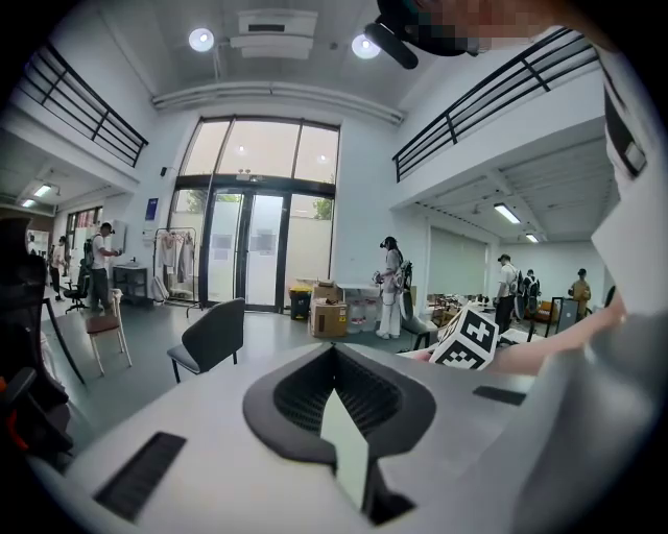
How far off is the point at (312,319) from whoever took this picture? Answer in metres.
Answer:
2.346 metres
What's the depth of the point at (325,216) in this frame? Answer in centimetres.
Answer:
319.1 centimetres
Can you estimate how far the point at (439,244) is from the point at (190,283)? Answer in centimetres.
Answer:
564.7 centimetres
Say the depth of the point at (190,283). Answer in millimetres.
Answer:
2277 millimetres
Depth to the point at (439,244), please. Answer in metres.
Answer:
3.698 metres
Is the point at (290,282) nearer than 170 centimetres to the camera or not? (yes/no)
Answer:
no
